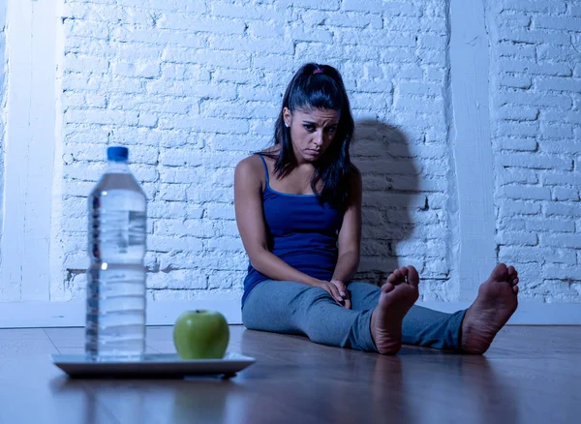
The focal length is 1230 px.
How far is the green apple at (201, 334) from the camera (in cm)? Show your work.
Opposite edges: (172, 334), (229, 334)
Actual size ≈ 8.5 cm
Size in the image = 229 − 172 = 57 px
Depth = focal length × actual size / size in the image = 1230 × 8.5 / 57 = 183.4 cm
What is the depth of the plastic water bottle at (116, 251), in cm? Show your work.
Opposite edges: (117, 145), (114, 357)
Actual size ≈ 32.2 cm
Size in the image = √((117 − 114)² + (357 − 145)²) = 212 px
Depth = focal length × actual size / size in the image = 1230 × 32.2 / 212 = 186.8 cm
